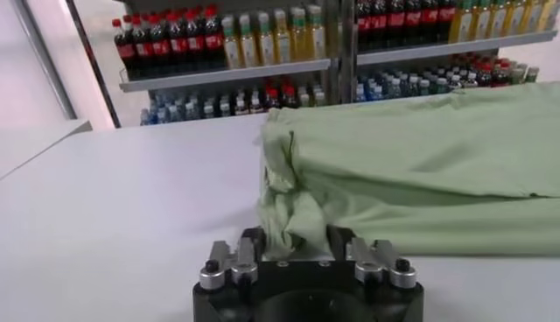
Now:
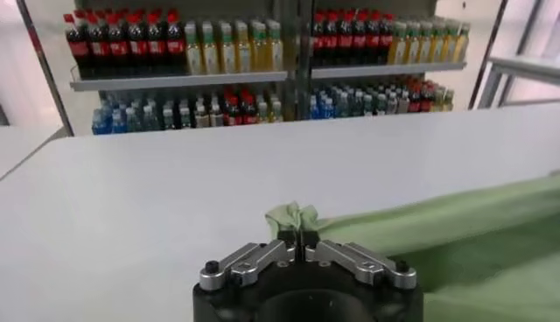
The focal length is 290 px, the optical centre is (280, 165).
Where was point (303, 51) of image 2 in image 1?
[347, 35]
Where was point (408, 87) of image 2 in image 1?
[475, 68]
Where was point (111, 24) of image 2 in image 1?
[153, 25]
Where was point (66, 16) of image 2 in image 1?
[114, 21]
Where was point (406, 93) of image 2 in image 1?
[473, 74]
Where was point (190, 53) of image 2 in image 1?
[228, 47]
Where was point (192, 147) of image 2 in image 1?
[198, 139]
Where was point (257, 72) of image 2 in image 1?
[298, 61]
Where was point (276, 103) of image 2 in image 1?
[319, 94]
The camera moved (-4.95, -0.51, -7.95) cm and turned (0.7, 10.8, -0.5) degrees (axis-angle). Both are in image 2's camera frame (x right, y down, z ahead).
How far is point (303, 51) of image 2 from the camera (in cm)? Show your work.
In image 1: (347, 35)
Lens distortion: small
Without the rotation = (347, 35) rotated by (-0.7, -10.8, 0.5) degrees = (292, 43)
Disparity in x = 292 - 303 = -11 px
Pixels from centre = 292 - 280 = 12 px
Depth = (focal length · move right - pixels from centre · move ahead) / disparity = (290 · (-4.95) - 12 · (-7.95)) / (-11) = (-1435.5 - (-95.4)) / (-11) = -1340.1 / (-11) = 121.8 cm
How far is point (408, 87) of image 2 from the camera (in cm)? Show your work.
In image 1: (475, 68)
Lens distortion: small
Without the rotation = (475, 68) rotated by (-0.7, -10.8, 0.5) degrees = (404, 82)
Disparity in y = 82 - 87 = -5 px, too small to triangulate
Estimated depth ≈ 157.1 cm
